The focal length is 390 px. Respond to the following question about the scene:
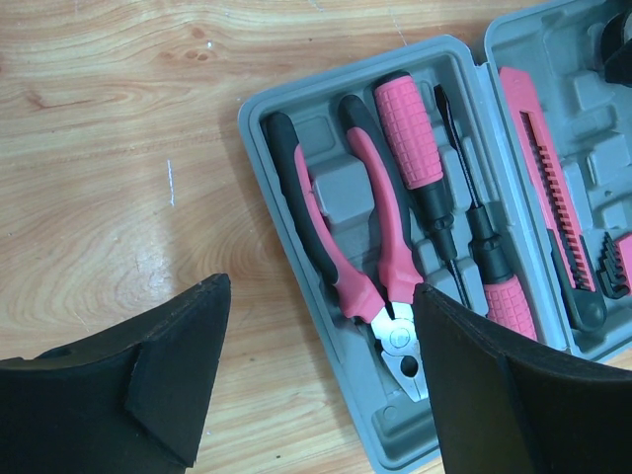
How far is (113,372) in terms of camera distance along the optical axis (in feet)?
0.223

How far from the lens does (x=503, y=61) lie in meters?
0.213

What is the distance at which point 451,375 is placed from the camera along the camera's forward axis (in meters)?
0.103

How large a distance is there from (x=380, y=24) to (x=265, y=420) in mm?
220

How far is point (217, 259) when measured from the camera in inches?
7.61

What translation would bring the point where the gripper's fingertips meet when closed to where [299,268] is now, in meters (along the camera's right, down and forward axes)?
(-0.010, -0.006, 0.032)

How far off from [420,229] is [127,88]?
160 millimetres

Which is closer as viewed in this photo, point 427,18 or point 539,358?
point 539,358

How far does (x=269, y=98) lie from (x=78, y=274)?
12.1 centimetres

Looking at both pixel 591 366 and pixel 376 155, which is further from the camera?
pixel 376 155

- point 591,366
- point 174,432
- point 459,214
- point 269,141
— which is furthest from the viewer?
point 459,214

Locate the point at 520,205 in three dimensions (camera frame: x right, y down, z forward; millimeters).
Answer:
(108, -19, 208)

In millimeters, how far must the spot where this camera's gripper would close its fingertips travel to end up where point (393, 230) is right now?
59

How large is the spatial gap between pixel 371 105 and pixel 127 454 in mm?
175

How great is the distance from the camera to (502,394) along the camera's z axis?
7.4 cm

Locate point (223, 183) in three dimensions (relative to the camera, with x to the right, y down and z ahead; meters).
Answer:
(-0.049, -0.029, 0.192)

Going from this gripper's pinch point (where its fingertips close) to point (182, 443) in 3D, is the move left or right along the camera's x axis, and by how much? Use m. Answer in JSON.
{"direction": "left", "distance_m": 0.037}

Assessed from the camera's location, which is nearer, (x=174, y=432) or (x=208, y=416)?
(x=174, y=432)

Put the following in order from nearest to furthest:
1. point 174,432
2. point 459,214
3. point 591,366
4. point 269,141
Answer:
1. point 591,366
2. point 174,432
3. point 269,141
4. point 459,214

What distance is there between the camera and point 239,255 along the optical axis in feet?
0.642

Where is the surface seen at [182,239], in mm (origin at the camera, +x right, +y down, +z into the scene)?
(-69, -1, 189)

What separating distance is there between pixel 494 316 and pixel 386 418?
82 millimetres

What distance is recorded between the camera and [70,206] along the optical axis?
0.176 metres

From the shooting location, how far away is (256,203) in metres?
0.196

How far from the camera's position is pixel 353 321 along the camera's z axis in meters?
0.193

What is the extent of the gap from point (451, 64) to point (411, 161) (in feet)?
0.178

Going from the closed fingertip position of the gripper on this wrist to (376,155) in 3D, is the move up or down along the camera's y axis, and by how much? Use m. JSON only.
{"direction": "up", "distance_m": 0.059}
